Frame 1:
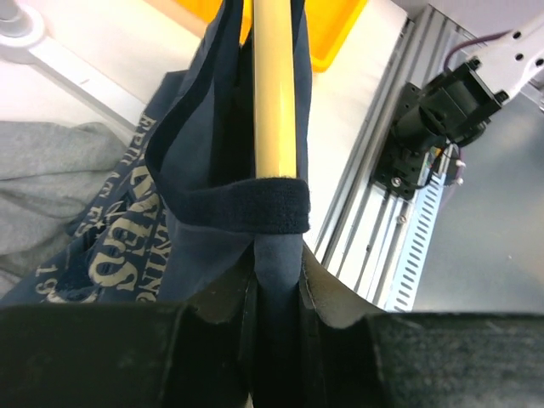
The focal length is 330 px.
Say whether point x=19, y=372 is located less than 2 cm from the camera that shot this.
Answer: No
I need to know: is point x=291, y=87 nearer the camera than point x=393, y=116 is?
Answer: Yes
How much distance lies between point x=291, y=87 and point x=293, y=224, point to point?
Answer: About 4.3 cm.
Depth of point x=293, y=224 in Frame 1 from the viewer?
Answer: Somewhere near 9.5 cm.
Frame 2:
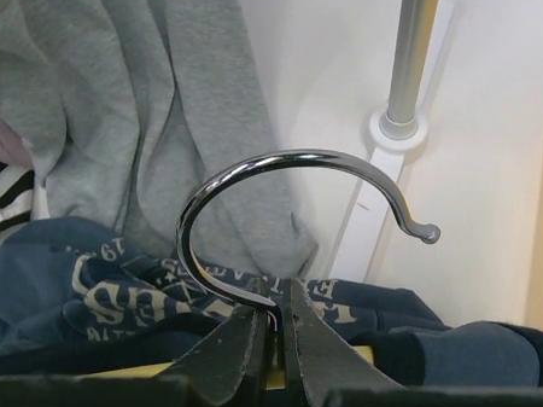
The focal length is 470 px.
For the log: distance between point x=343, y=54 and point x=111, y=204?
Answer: Best guess: 29.1 cm.
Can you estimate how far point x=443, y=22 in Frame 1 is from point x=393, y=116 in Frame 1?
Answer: Looks like 28.4 cm.
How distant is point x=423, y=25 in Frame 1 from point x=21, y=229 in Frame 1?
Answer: Close to 69.2 cm.
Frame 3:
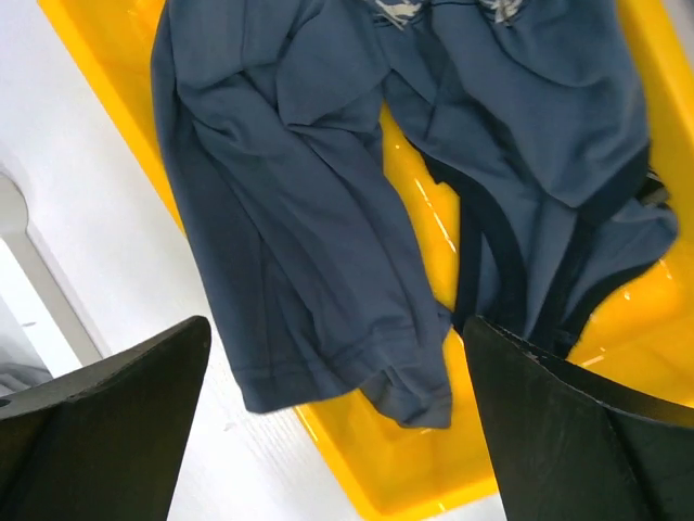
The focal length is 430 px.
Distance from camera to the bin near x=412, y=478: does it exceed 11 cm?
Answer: Yes
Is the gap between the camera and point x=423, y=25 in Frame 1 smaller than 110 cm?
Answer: Yes
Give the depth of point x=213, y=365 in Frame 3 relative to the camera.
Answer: It's about 31.5 cm away.
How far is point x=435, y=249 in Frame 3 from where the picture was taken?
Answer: That's 27.2 cm.
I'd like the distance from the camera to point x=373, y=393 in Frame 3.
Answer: I'd estimate 28.2 cm.
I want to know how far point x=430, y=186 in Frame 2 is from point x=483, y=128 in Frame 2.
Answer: It's about 8.8 cm.
